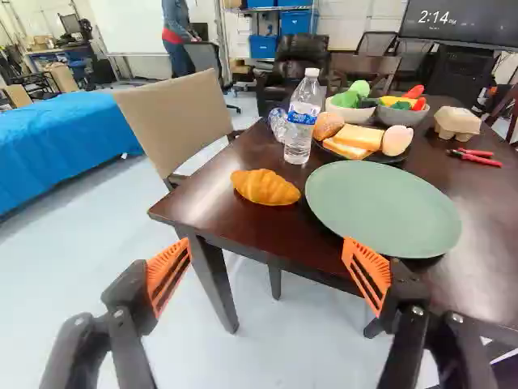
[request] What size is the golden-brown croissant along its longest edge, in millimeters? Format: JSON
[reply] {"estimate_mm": 124}
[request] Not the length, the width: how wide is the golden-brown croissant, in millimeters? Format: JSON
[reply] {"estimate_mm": 69}
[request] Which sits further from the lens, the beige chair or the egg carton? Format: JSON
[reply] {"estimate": "beige chair"}
